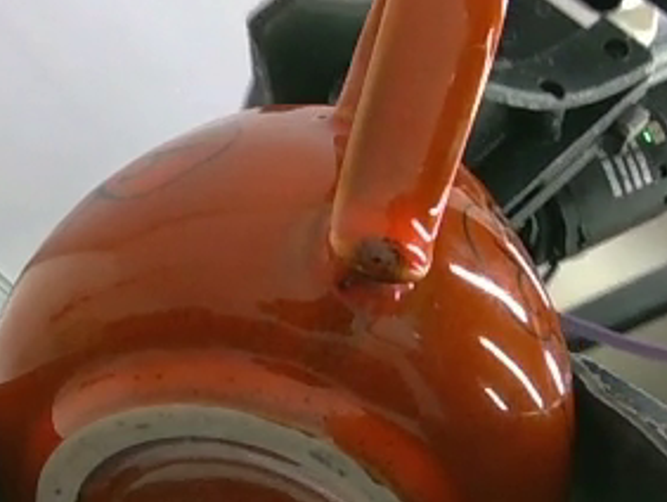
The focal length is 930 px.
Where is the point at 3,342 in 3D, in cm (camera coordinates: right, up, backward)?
(-4.0, -1.1, -11.0)

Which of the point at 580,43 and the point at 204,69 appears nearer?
the point at 580,43

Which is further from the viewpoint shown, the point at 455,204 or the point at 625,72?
the point at 625,72

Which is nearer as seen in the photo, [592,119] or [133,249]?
[133,249]

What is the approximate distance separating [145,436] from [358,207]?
0.03 meters

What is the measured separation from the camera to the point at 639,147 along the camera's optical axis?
1.173 ft

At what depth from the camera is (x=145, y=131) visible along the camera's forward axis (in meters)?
0.75

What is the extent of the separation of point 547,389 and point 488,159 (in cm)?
16.7

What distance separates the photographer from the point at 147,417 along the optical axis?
97 mm

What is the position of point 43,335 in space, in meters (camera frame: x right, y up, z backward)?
(-0.033, -0.010, -0.103)

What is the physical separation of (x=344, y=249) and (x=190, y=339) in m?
0.02

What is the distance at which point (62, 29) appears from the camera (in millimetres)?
659

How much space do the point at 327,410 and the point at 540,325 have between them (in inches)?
1.24

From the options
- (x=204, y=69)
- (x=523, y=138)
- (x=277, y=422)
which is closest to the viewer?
(x=277, y=422)

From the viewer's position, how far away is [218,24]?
69.8cm

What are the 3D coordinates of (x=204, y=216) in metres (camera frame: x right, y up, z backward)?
(-0.014, 0.004, -0.102)

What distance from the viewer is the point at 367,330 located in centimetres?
9.7

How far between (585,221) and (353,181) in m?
0.28

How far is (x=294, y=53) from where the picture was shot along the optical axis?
0.22 meters

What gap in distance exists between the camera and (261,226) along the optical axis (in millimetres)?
101

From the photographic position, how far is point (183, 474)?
0.10m

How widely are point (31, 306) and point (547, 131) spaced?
0.625 feet

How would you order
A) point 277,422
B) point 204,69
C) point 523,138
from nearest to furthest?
point 277,422 → point 523,138 → point 204,69
